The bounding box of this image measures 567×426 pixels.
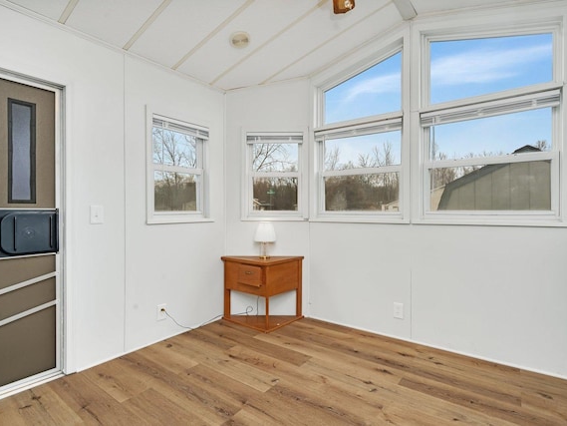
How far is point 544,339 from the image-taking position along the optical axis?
2095 mm

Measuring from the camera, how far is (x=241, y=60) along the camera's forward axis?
280 centimetres

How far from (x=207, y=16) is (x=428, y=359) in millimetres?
2991

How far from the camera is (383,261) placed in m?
2.77

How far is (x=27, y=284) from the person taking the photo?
2.08m

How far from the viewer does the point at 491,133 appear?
2.35 metres

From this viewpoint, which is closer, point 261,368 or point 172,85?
point 261,368

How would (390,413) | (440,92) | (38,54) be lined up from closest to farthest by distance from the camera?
(390,413) < (38,54) < (440,92)

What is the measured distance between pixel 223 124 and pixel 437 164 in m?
2.14

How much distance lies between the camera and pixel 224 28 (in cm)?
238

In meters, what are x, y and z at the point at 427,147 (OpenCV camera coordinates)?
(1.23, -0.56, 2.62)

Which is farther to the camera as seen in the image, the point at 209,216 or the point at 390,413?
the point at 209,216

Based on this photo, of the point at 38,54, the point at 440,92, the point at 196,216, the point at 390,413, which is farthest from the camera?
the point at 196,216

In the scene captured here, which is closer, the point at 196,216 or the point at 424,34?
the point at 424,34

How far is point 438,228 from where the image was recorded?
2493 mm

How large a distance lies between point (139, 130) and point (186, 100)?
1.98ft

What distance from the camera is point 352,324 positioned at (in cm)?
296

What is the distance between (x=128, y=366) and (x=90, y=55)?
2281mm

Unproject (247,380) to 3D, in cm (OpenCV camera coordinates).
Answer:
(-24, 112, 209)

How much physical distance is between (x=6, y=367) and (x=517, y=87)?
3929 millimetres

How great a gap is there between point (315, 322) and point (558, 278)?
1965 mm

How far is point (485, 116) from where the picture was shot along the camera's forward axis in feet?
7.69

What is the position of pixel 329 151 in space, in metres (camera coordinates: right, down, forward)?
(0.48, -0.65, 3.26)
